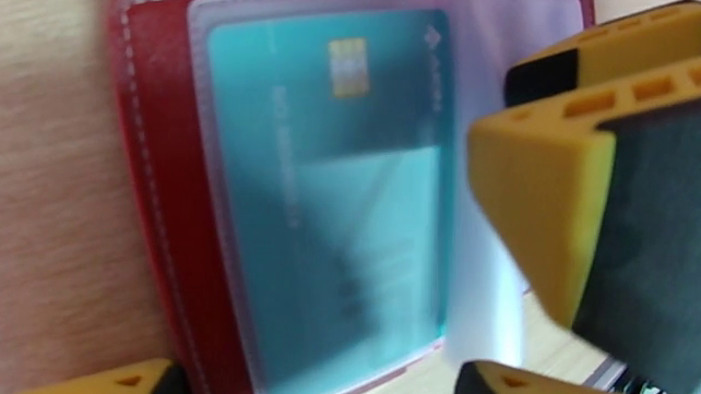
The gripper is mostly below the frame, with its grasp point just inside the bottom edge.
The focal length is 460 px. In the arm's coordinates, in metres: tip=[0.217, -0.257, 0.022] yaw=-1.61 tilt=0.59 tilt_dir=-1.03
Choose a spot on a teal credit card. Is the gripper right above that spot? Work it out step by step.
Teal credit card: pixel (332, 106)
Where the gripper would land: (304, 363)
Gap right in the image: about 0.006 m
Gap up in the image: about 0.058 m
Image right, in the arm's axes = (cos(yaw), sin(yaw)) = (cos(-1.61), sin(-1.61)) = (-0.039, -0.999)
Image up, in the arm's axes = (-sin(yaw), cos(yaw)) = (0.999, -0.039)
Move = gap right * image right + gap up * image up = 0.006 * (-0.039, -0.999) + 0.058 * (0.999, -0.039) = (0.058, -0.008) m
New position = tip + move = (0.217, -0.257) + (0.058, -0.008) = (0.275, -0.265) m
Length of the move = sqrt(0.058^2 + (-0.008)^2) = 0.059 m
Lined up (within 0.02 m)? 0.059 >= 0.02, so no
